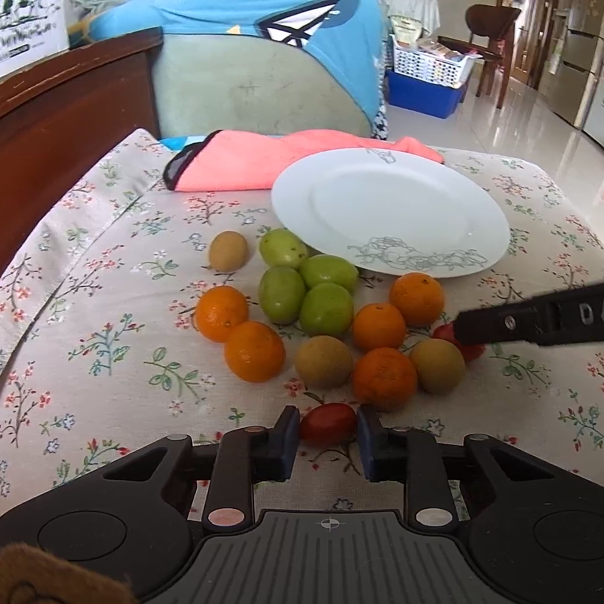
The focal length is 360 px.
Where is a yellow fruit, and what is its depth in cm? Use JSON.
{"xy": [440, 365], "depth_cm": 17.4}
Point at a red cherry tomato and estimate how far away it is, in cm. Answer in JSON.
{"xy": [326, 426], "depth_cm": 15.7}
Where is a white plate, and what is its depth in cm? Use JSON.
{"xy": [392, 213], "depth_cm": 28.8}
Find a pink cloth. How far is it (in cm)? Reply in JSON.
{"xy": [236, 159], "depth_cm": 30.6}
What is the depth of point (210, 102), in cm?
40.6
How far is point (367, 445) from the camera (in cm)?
10.7
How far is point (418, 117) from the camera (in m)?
1.50
